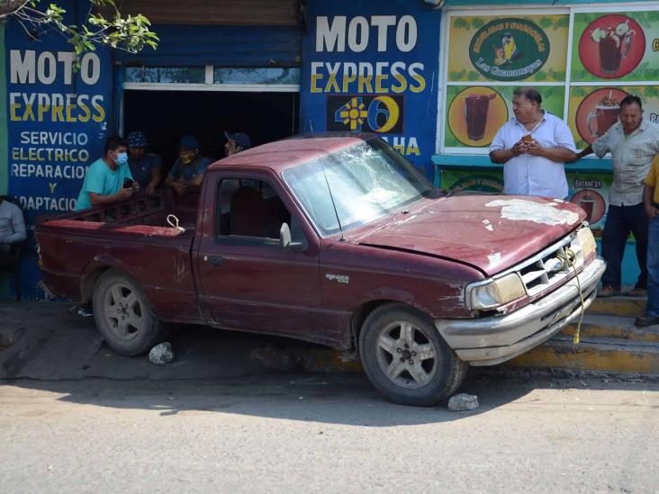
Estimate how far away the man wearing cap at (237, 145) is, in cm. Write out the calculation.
Opposite edges: (224, 144), (251, 144)
True size ≈ 26.3 cm
Apparent size = 251 - 224 = 27 px
Focal length ≈ 900 px
Distance from the camera = focal length × true size / apparent size = 900 × 26.3 / 27 = 876.7 cm
